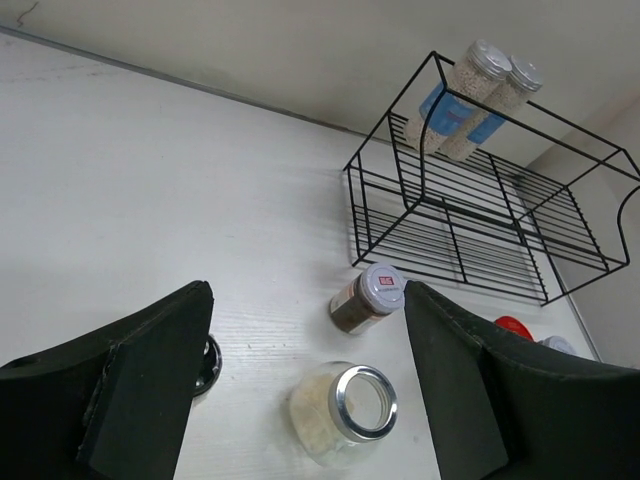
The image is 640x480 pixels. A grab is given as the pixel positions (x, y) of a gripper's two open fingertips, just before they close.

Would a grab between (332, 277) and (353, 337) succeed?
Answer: No

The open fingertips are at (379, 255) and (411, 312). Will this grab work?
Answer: No

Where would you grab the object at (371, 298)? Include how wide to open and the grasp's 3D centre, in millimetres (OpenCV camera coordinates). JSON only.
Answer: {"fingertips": [[351, 270], [392, 322]], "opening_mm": 80, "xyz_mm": [60, 62, 481]}

